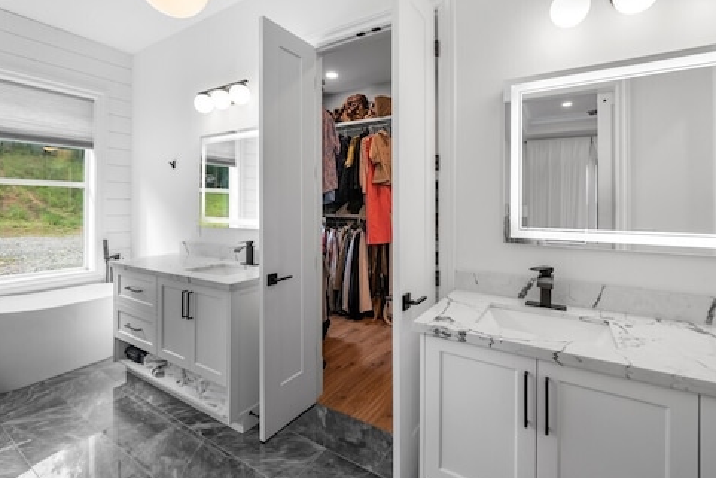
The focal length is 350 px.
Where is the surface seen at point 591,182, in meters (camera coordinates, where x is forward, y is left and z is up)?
(1.41, -0.99, 0.25)

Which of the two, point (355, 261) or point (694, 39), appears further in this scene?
point (355, 261)

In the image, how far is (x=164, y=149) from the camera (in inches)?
128

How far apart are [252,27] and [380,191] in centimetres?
164

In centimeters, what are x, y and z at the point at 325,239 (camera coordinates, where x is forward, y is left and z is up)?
(359, 32, 2)

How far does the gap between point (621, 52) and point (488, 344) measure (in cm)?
126

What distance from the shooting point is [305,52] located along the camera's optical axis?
6.82 feet

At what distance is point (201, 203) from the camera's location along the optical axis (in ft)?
9.60

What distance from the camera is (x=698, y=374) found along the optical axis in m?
0.90

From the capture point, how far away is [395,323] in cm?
140

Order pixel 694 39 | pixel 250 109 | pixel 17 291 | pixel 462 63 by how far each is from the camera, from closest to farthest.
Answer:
pixel 694 39 < pixel 462 63 < pixel 250 109 < pixel 17 291

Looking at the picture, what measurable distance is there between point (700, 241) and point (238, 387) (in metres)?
2.28

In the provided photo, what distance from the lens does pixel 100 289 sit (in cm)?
329

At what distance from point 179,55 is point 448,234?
9.66 feet

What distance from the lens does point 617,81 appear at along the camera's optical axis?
51.3 inches

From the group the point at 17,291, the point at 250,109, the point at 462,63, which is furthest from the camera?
the point at 17,291

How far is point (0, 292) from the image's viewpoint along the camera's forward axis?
3.02 meters

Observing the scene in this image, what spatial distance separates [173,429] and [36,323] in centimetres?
139

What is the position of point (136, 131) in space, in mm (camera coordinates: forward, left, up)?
(3565, 2260, 1121)

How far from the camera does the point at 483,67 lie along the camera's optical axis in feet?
5.14

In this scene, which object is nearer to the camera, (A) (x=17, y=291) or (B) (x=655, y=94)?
(B) (x=655, y=94)

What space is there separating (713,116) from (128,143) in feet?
14.5
